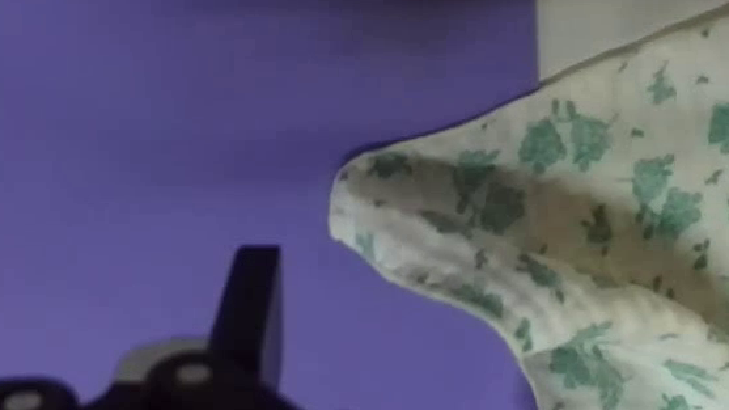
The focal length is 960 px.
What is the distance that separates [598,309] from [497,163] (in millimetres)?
49

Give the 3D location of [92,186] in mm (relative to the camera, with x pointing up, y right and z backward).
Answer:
(5, -69, -244)

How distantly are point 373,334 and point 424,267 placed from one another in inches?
2.01

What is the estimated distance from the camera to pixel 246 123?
0.801 ft

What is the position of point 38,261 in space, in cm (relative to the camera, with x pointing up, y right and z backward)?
(-1.5, -8.5, -25.0)

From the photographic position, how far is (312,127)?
24.7cm

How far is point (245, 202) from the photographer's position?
0.827ft

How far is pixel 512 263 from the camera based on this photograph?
22.6 centimetres

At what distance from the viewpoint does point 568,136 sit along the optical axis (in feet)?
0.84

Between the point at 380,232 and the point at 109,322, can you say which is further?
the point at 109,322

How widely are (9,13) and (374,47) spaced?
0.09 m

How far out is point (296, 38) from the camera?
0.24m

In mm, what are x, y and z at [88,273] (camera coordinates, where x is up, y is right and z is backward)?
(-18, -73, -253)

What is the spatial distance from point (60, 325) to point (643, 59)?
17.0 centimetres

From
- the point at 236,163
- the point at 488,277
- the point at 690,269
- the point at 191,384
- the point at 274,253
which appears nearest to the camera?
the point at 191,384

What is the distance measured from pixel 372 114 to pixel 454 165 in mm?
26

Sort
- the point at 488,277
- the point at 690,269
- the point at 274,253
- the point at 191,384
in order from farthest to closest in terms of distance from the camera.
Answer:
the point at 690,269, the point at 488,277, the point at 274,253, the point at 191,384

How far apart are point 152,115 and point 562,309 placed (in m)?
0.11

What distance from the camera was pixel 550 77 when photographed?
0.25 m

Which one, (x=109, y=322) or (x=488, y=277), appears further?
(x=109, y=322)

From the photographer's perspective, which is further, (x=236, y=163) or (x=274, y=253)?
(x=236, y=163)

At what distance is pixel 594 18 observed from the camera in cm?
24.8

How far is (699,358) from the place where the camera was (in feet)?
0.83
